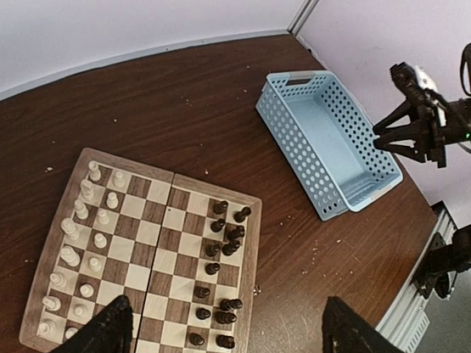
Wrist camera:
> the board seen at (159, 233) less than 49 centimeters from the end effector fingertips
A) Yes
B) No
A) Yes
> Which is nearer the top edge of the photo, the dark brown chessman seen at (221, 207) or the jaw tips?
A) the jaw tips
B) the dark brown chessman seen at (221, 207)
B) the dark brown chessman seen at (221, 207)
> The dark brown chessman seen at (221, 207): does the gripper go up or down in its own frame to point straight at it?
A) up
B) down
B) down
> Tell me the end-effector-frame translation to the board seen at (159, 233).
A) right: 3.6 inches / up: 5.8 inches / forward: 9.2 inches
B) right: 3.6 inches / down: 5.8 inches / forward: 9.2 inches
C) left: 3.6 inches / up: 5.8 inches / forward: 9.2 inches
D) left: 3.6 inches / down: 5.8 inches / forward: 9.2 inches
D) left: 3.6 inches / down: 5.8 inches / forward: 9.2 inches
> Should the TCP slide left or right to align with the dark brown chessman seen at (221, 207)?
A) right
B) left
B) left
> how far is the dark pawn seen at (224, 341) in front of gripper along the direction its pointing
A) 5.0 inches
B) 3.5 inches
A) 5.0 inches
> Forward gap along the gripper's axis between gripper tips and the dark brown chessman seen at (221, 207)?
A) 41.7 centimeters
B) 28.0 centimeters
B) 28.0 centimeters
